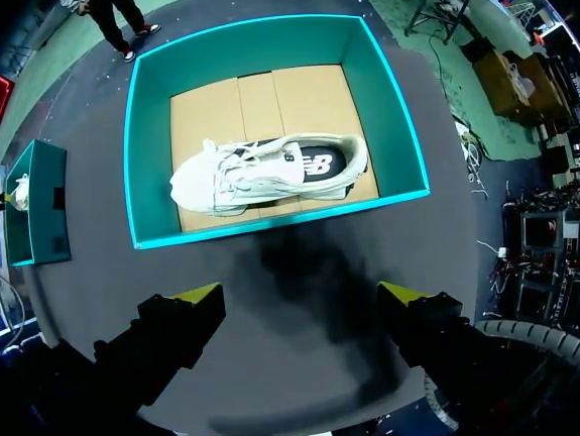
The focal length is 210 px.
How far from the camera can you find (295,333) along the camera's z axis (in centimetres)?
35.7

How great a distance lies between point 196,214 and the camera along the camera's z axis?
1.114 feet

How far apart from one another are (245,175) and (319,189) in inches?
3.63

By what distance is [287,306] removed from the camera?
0.36m

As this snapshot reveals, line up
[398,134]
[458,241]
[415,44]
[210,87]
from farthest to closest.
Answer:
[415,44] > [458,241] > [210,87] > [398,134]

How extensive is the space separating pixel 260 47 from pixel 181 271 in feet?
1.37

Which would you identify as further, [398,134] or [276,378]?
[276,378]

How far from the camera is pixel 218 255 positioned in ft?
1.15

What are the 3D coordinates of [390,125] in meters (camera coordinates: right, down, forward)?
(0.143, -0.131, 0.261)

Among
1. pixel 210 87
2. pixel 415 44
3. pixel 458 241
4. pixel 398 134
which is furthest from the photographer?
pixel 415 44

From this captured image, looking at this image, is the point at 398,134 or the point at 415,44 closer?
the point at 398,134

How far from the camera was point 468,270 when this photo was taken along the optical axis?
1.236 ft

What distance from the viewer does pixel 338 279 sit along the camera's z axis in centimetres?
36.0

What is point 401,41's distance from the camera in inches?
45.74

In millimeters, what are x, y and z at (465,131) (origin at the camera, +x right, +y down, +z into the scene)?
(1353, -659, 1138)

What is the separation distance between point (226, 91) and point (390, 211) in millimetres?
382

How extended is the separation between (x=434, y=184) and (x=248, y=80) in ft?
1.41

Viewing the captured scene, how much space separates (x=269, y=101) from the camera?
13.57 inches

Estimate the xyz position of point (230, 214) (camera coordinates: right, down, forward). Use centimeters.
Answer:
(-9.2, -0.5, 32.4)

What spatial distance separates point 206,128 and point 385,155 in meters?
0.31

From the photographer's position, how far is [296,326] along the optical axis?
0.36 metres

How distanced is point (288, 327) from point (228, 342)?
0.407 feet

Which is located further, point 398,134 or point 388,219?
point 388,219
